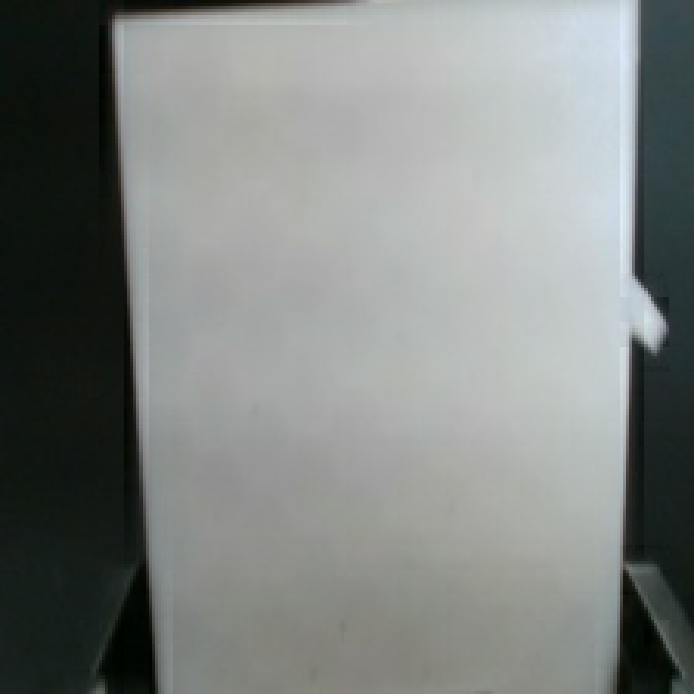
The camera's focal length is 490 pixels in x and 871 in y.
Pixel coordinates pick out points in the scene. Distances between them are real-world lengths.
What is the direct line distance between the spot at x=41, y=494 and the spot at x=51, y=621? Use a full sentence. Taking depth into account, the spot at x=41, y=494 and the spot at x=51, y=621 are 37 millimetres apart.
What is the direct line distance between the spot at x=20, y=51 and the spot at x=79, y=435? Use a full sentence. Taking depth into account, the spot at x=20, y=51 and the spot at x=79, y=435 are 95 millimetres apart.
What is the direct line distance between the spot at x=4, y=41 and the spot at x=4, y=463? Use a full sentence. Taking depth into account, the spot at x=4, y=41 and the spot at x=4, y=463 are 104 millimetres apart.
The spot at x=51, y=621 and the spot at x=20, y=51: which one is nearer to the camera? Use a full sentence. Of the spot at x=51, y=621 and the spot at x=20, y=51, nearest the camera position is the spot at x=20, y=51.
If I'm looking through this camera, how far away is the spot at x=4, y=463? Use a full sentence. The z-distance from the camera to the spot at x=4, y=463 is 223 millimetres.
